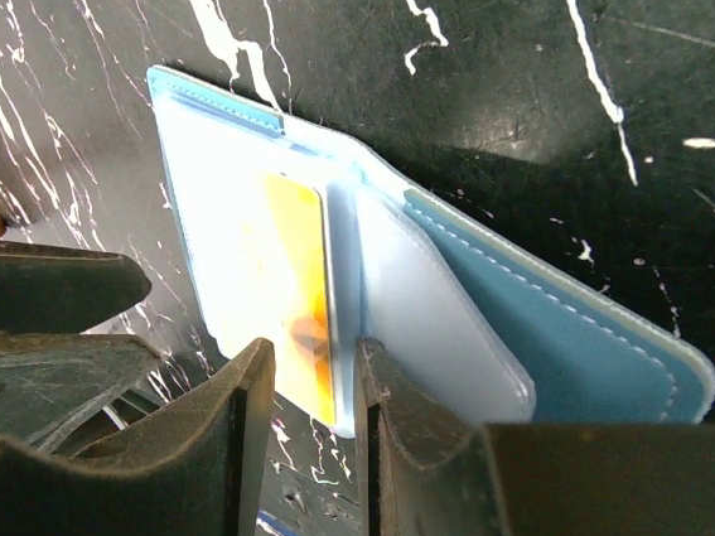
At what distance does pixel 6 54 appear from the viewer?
0.238 metres

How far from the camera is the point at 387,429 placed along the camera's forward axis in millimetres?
83

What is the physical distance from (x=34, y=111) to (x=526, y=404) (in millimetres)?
252

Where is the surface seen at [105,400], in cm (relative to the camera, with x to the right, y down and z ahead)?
(-6.5, 3.4, 13.7)

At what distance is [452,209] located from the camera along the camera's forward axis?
0.103 meters

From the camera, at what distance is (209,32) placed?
0.137 m

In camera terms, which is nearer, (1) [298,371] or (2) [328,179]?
(2) [328,179]

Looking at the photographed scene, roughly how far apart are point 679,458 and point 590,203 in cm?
6.6

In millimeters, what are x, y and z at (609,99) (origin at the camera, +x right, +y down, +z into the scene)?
(37, -25, 82)

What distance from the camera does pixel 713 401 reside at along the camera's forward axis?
88 millimetres

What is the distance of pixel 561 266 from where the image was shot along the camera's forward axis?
10.1 centimetres

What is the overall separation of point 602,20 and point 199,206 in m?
0.117

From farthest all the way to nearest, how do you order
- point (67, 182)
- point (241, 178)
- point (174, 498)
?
point (67, 182)
point (241, 178)
point (174, 498)

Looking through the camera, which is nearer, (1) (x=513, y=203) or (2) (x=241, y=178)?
(1) (x=513, y=203)

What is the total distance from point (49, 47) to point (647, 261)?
217 mm

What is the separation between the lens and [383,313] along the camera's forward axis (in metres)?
0.127

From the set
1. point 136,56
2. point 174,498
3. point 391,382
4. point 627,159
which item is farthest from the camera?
point 136,56

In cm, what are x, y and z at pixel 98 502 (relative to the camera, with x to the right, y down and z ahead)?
(-2.2, 2.0, 4.5)

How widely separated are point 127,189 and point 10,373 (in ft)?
0.377

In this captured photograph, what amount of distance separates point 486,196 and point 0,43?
0.793 ft

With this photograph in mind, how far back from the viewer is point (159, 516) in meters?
0.059

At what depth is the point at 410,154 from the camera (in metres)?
0.113

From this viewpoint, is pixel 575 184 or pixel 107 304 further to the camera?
pixel 107 304
